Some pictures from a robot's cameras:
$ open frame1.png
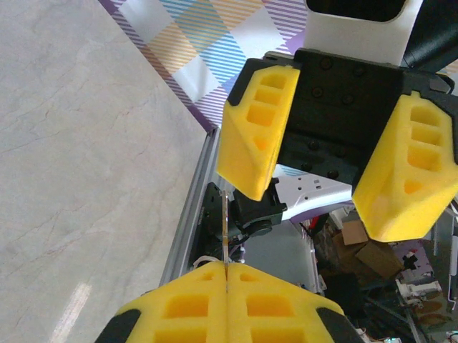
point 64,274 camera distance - 11.3 inches
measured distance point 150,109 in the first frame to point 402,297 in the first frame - 119.6 inches
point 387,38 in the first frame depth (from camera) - 5.3 inches
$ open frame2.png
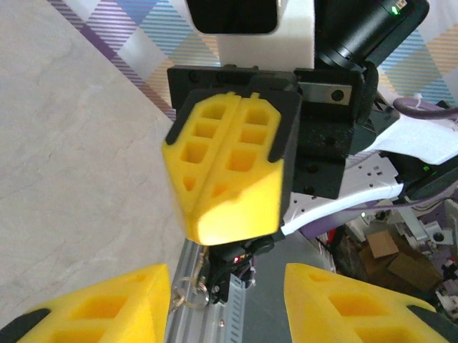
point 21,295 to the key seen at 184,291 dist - 8.7 inches
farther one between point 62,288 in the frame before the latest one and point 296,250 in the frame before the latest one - Point 296,250 in the frame before the latest one
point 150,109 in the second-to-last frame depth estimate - 21.0 inches
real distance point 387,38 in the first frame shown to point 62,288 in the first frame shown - 13.2 inches
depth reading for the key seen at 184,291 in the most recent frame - 17.1 inches
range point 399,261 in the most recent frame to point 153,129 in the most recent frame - 118.1 inches
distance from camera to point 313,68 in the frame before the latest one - 5.6 inches
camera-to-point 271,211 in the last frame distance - 4.2 inches
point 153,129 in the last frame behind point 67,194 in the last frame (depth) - 9.0 inches
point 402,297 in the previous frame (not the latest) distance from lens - 102.6 inches
